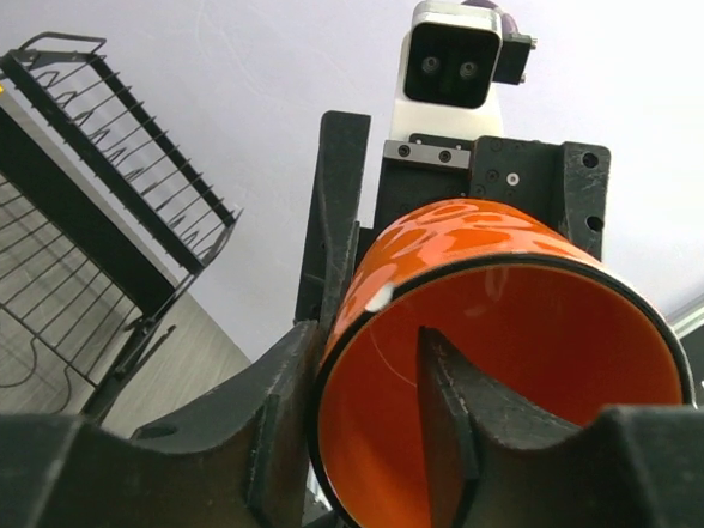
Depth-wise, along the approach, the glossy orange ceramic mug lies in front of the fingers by 0.6 cm.
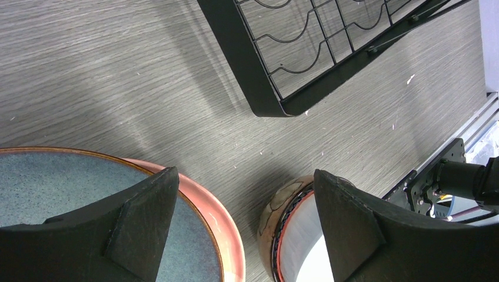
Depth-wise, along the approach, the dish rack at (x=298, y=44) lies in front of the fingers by 19.0 cm.
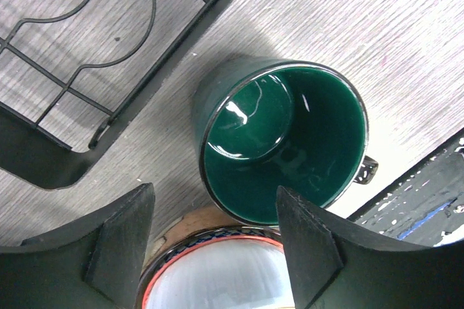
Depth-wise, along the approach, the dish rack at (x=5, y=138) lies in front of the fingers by 1.8 cm.
